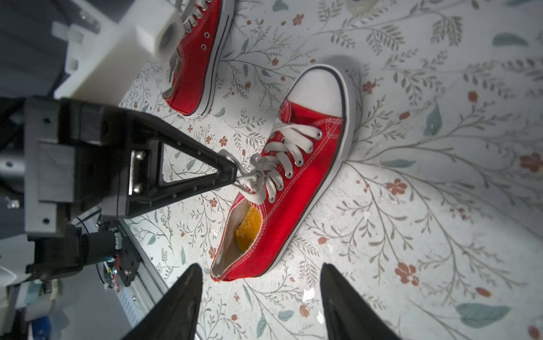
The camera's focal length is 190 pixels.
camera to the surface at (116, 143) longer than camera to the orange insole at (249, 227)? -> No
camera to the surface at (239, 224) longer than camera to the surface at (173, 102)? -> No
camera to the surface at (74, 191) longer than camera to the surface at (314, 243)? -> No
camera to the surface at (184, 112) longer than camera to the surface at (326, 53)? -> Yes
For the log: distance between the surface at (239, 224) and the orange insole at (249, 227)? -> 0.013 m
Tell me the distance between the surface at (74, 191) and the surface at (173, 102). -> 0.236 m
